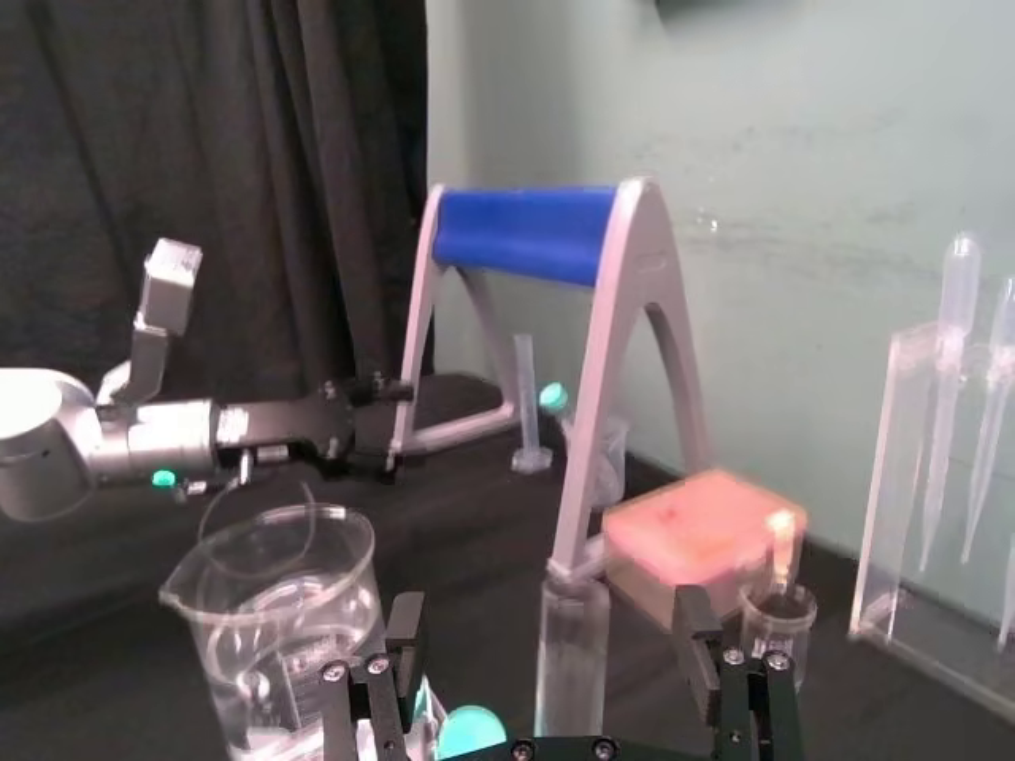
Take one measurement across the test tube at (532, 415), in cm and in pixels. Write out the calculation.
Actual size ~ 13.3 cm
Endpoints: (532, 340), (532, 471)
Apparent size = 471 - 340 = 131 px
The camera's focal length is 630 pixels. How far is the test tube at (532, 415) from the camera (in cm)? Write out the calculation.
Depth = focal length * actual size / apparent size = 630 * 13.3 / 131 = 64.0 cm
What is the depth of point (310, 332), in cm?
109.7
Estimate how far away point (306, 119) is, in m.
0.996
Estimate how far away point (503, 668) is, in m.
0.385
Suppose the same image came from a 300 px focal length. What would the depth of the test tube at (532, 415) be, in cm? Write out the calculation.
Depth = focal length * actual size / apparent size = 300 * 13.3 / 131 = 30.5 cm
